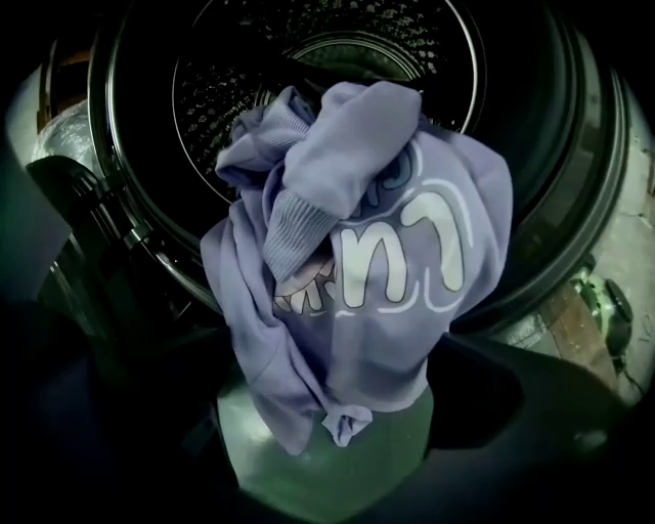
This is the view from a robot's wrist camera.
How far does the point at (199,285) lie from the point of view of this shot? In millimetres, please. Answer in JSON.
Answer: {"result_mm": 164}
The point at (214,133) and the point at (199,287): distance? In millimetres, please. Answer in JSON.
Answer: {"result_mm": 355}
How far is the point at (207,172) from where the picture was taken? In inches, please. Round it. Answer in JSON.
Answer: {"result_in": 10}
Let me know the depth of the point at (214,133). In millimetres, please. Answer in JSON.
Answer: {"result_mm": 254}
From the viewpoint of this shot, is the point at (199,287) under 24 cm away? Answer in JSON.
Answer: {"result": true}
